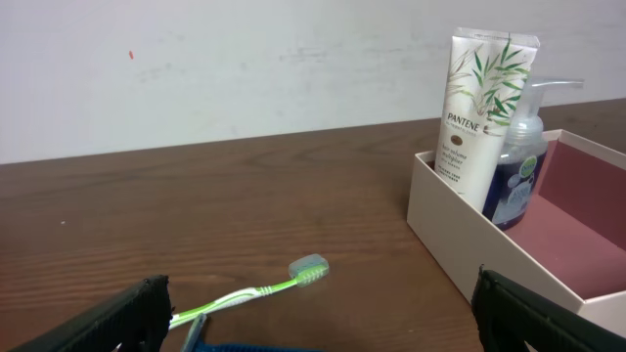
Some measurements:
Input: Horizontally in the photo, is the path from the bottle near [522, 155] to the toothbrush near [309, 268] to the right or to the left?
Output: left
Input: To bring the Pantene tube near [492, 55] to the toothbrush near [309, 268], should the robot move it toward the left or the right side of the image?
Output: left
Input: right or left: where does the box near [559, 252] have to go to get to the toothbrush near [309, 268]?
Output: left
